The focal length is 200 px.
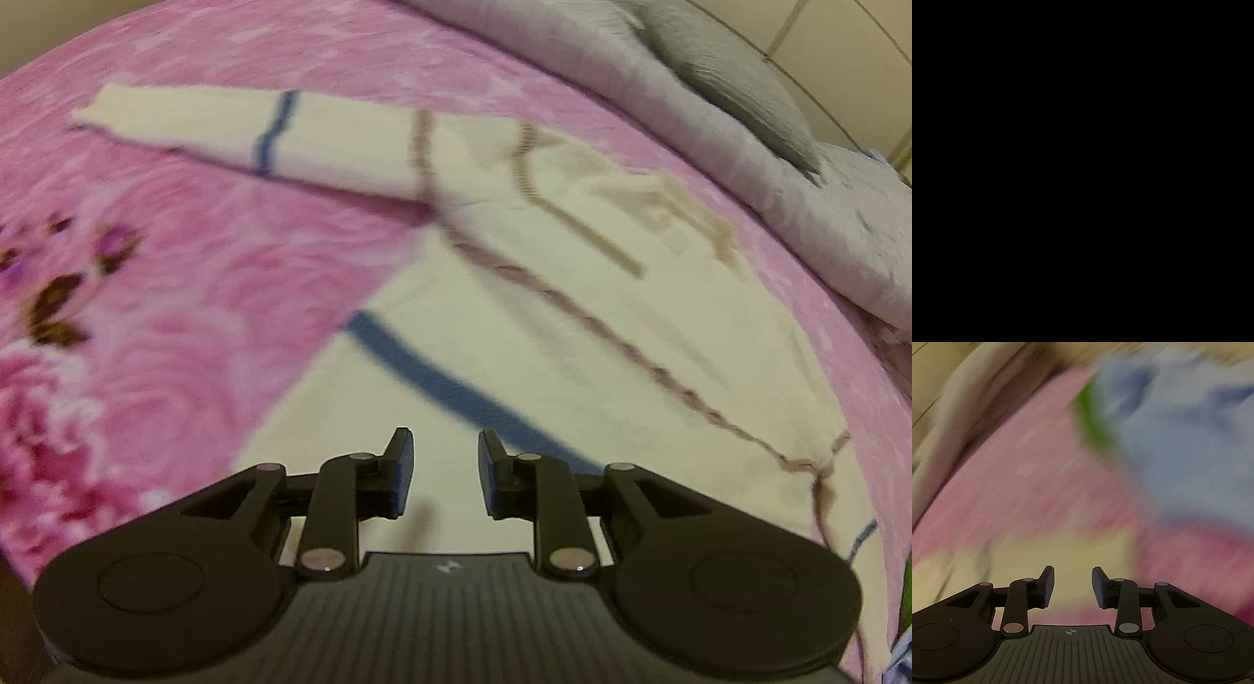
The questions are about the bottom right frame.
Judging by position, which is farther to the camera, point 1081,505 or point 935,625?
point 1081,505

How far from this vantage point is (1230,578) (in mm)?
151

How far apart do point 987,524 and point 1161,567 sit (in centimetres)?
30.5

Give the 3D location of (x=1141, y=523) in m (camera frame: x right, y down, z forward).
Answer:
(0.067, 0.012, 0.220)

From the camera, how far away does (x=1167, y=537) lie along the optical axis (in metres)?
0.200

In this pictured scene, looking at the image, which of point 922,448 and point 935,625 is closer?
point 935,625

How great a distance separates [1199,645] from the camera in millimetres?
42

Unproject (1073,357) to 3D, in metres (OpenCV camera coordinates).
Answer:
(-0.020, -0.521, 0.508)

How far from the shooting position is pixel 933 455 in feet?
1.551

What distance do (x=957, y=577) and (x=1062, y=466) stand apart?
0.291 meters

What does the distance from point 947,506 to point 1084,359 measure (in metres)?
0.606

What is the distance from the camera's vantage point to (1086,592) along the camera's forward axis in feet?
0.668

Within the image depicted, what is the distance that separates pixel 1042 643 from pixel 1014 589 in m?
0.040

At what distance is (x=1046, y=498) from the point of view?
0.997 ft

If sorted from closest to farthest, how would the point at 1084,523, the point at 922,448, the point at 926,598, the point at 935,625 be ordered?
the point at 935,625 < the point at 1084,523 < the point at 926,598 < the point at 922,448

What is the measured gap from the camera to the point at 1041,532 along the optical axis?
275 millimetres

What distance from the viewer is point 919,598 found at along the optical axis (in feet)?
1.094

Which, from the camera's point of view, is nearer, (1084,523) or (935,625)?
(935,625)

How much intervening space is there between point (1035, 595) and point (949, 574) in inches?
14.17

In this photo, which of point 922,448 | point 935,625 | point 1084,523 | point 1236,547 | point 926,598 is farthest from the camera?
point 922,448

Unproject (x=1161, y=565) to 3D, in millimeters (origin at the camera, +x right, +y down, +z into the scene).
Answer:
(81, 53, 186)

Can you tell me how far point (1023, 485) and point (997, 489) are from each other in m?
0.077

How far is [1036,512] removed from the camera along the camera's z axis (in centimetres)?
29.9
